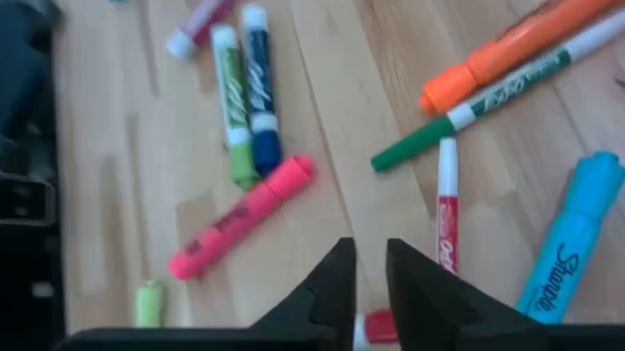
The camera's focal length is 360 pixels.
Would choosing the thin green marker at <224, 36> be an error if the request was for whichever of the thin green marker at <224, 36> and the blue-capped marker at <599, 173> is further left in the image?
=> no
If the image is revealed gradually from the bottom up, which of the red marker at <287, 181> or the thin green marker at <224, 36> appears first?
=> the red marker
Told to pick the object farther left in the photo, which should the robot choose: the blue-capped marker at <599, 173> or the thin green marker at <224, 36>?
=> the thin green marker
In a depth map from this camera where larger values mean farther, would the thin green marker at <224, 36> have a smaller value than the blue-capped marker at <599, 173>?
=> no
